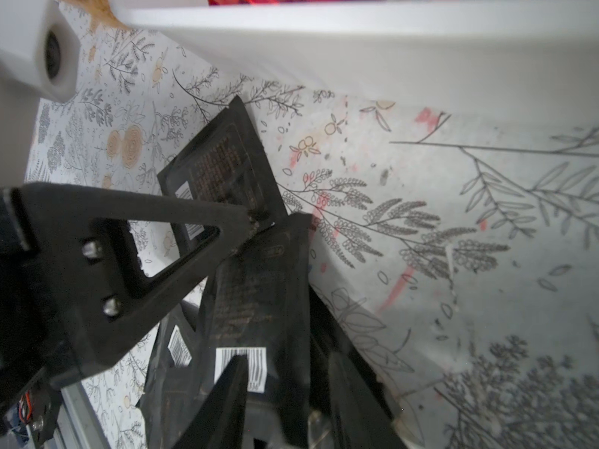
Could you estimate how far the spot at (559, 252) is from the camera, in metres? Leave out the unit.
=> 0.084
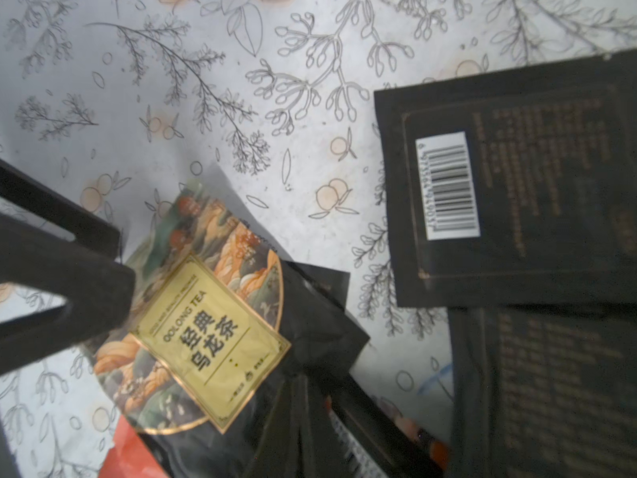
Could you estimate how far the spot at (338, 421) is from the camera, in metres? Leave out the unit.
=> 0.095
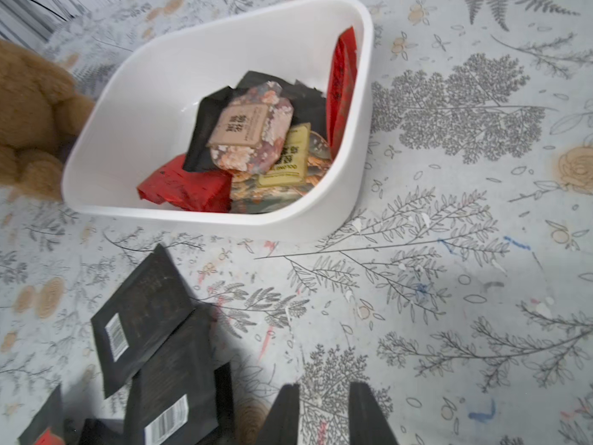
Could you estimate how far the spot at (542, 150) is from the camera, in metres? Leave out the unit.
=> 0.166
